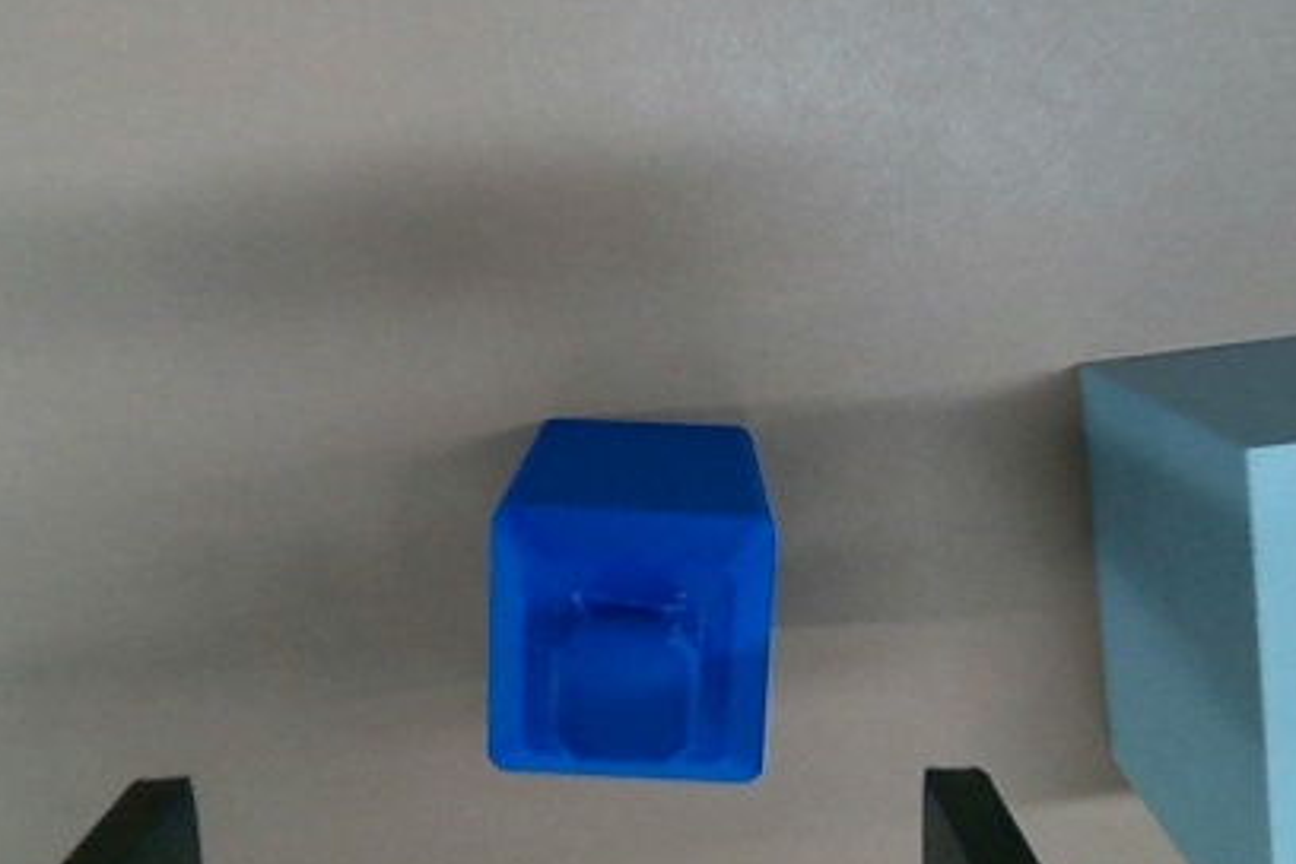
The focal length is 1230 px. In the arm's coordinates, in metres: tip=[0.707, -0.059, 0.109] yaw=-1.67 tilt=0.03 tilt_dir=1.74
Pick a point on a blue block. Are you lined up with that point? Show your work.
Blue block: pixel (630, 611)
Going straight down, the gripper lands at: (595, 658)
Gap right in the picture: about 0.005 m
Gap up in the picture: about 0.006 m
Picture right, in the arm's axes = (cos(yaw), sin(yaw)) = (cos(-1.67), sin(-1.67)) = (-0.099, -0.995)
Picture up, in the arm's axes = (-sin(yaw), cos(yaw)) = (0.995, -0.099)
Move = gap right * picture right + gap up * picture up = 0.005 * (-0.099, -0.995) + 0.006 * (0.995, -0.099) = (0.005, -0.006) m
New position = tip + move = (0.707, -0.059) + (0.005, -0.006) = (0.712, -0.065) m
Length of the move = sqrt(0.005^2 + (-0.006)^2) = 0.008 m
Lined up (within 0.02 m)? 0.008 < 0.02, so yes
